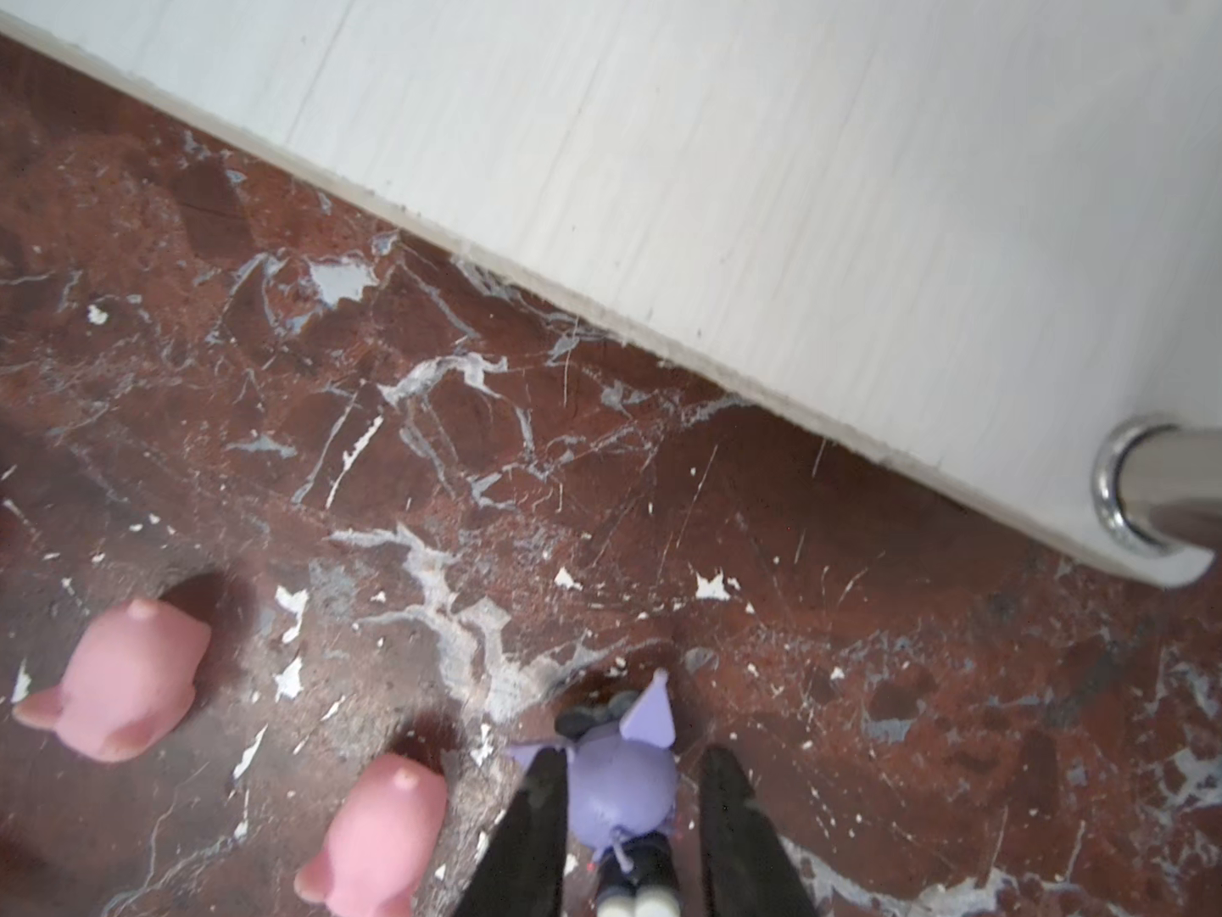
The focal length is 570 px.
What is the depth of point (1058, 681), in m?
0.20
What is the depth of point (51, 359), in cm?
18.5
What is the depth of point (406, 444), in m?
0.19
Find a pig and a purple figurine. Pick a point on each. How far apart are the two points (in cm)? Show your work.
Pig: pixel (368, 872), depth ≈ 16.5 cm
Purple figurine: pixel (616, 741), depth ≈ 17.1 cm
Offset across the image ≈ 7.8 cm
Depth offset = 17.1 - 16.5 = 0.6 cm
Total distance = √(offset across the image² + depth offset²) = √(7.8² + 0.6²) = 7.8 cm
